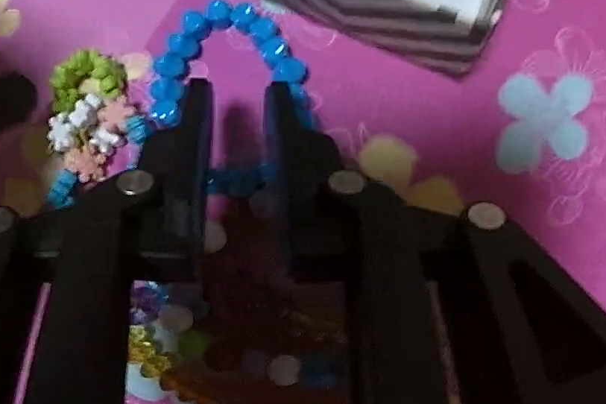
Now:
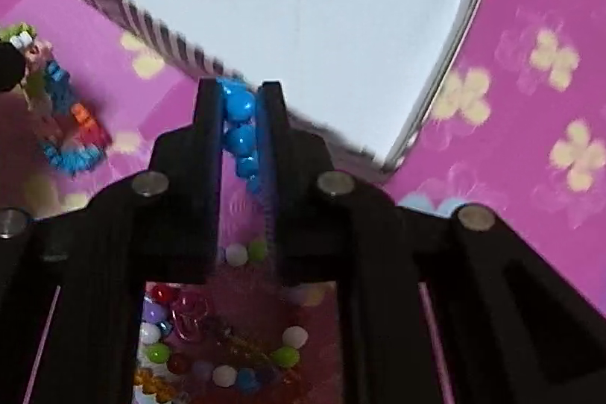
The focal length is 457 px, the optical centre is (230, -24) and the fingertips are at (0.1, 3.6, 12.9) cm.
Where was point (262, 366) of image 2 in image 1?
[336, 353]
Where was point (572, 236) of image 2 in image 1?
out of view
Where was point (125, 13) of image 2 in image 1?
out of view
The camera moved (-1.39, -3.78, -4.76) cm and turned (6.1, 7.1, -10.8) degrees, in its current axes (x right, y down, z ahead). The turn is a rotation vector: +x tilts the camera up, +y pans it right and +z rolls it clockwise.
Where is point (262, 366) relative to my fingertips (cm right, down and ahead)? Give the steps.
Same point in image 1: (336, 353)
Lens distortion: too large to triangulate
Estimated depth: about 12.8 cm
Right of the camera: about 1.2 cm
Down from the camera: about 15.1 cm
Offset = (right, down, depth) - fingertips = (1.2, 15.1, 12.8) - (0.1, 3.6, 12.9) = (1.1, 11.5, -0.1) cm
Is that point where the fingertips would close? no
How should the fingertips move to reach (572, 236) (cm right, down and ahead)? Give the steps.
Same point in image 1: out of view, so can't triangulate
Estimated depth: about 15.2 cm
Right of the camera: about 17.1 cm
Down from the camera: about 13.0 cm
Offset = (right, down, depth) - fingertips = (17.1, 13.0, 15.2) - (0.1, 3.6, 12.9) = (17.0, 9.4, 2.3) cm
Is that point where the fingertips would close? no
